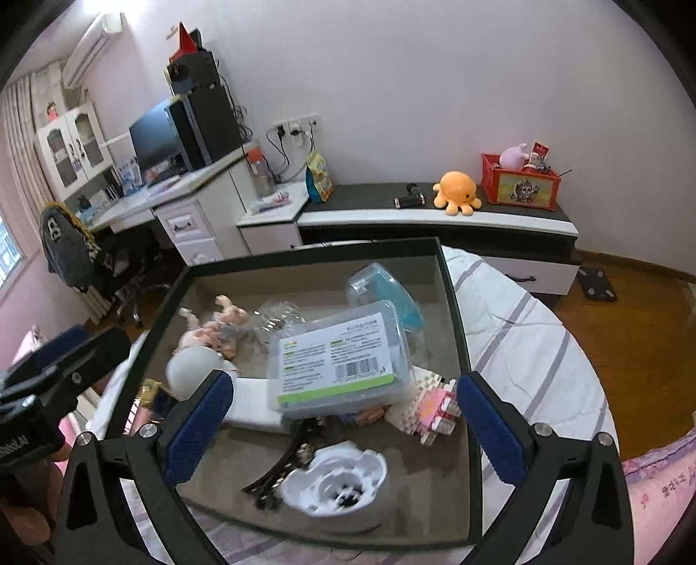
Could you check if the barcode label is closer to the camera than 7 centimetres?

no

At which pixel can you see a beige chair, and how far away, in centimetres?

No beige chair in view, so I can't say.

Pixel (281, 267) or pixel (435, 119), farther from camera?

pixel (435, 119)

Measure the white dish at (335, 480) to pixel (189, 163), straight line.

130.4 centimetres

Locate the dark shallow box and estimate the distance from the camera (centimetres).

(453, 304), 17.9 centimetres

How far does the camera sit from the white striped quilt at (522, 339)?

19.5 centimetres

